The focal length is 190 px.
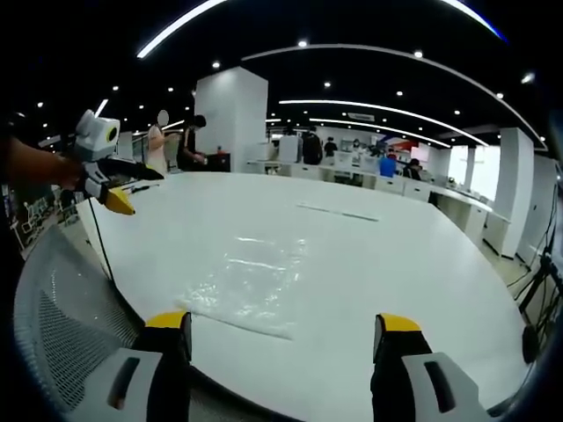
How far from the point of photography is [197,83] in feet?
7.553

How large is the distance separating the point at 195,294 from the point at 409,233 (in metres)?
0.581

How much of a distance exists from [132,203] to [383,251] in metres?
1.014

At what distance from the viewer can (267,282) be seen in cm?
29.0

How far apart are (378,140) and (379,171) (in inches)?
142.76

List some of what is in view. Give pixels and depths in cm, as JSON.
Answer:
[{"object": "bag", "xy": [246, 286], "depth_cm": 27.9}]

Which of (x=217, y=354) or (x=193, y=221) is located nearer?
(x=217, y=354)

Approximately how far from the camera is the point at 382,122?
4.510 meters

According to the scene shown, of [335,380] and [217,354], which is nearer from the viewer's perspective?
[335,380]

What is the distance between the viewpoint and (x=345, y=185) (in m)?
1.081

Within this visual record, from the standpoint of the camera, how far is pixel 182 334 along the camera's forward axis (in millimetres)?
67

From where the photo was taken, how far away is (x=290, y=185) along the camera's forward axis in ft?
3.313

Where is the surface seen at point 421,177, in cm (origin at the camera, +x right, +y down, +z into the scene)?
(296.9, -104.0, 303.0)

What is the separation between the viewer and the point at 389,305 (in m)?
0.235

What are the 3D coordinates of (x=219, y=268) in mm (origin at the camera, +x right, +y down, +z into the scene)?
(-111, 76, 316)

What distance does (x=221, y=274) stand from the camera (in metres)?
0.299

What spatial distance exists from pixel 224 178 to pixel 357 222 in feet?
3.213

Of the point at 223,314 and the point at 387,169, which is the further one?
the point at 387,169
